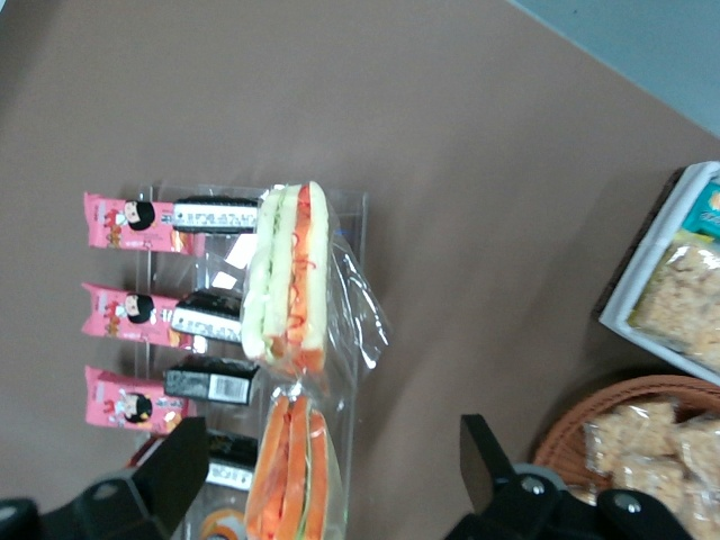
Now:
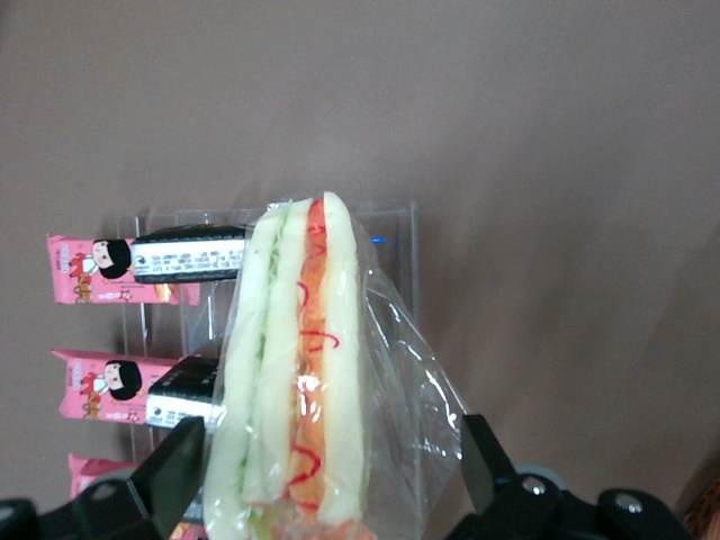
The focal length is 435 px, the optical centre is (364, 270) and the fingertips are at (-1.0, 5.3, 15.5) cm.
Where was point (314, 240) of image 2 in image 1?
[302, 210]
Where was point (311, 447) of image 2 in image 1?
[299, 313]
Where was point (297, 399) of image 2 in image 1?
[291, 295]
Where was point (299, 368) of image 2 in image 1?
[293, 278]
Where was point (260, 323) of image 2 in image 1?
[269, 254]
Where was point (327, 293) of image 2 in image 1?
[310, 240]
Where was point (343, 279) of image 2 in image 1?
[320, 233]
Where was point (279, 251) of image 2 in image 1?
[280, 215]
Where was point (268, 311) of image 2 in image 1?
[273, 248]
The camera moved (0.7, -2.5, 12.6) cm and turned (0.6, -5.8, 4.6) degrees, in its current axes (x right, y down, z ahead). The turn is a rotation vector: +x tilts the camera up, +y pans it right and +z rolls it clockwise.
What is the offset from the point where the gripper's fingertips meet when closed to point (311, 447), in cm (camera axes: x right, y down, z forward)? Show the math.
In image 1: (299, 313)
Lens distortion: small
With the camera's turn undone = (299, 313) rotated by (-0.6, 5.8, -4.6) degrees = (347, 320)
Parallax in y = 320 − 447 = -127 px
Pixels from centre = 320 − 270 = 50 px
Depth = (focal length × move down − pixels from centre × move ahead) / parallax = (435 × (-2.5) − 50 × 12.6) / (-127) = (-1087.5 − 630) / (-127) = -1717.5 / (-127) = 13.5 cm
Right of the camera = (x − centre x) × depth / focal length = (311 − 364) × 13.5 / 435 = -1.6 cm
Down from the camera = (y − centre y) × depth / focal length = (447 − 270) × 13.5 / 435 = 5.5 cm
From the fingertips = (right, down, depth) − fingertips = (-1.6, 5.5, 13.5) − (-1.0, 5.3, 15.5) = (-0.6, 0.2, -2.0) cm
If I closed now, would that point be between the fingertips? yes
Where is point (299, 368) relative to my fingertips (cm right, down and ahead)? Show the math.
In image 1: (293, 278)
Lens distortion: small
With the camera's turn undone = (293, 278) rotated by (-0.6, 5.8, -4.6) degrees = (339, 286)
Parallax in y = 286 − 368 = -82 px
Pixels from centre = 286 − 270 = 16 px
Depth = (focal length × move down − pixels from centre × move ahead) / parallax = (435 × (-2.5) − 16 × 12.6) / (-82) = (-1087.5 − 201.6) / (-82) = -1289.1 / (-82) = 15.7 cm
Right of the camera = (x − centre x) × depth / focal length = (299 − 364) × 15.7 / 435 = -2.3 cm
Down from the camera = (y − centre y) × depth / focal length = (368 − 270) × 15.7 / 435 = 3.5 cm
From the fingertips = (right, down, depth) − fingertips = (-2.3, 3.5, 15.7) − (-1.0, 5.3, 15.5) = (-1.3, -1.8, 0.2) cm
If I closed now, would that point be between the fingertips? maybe
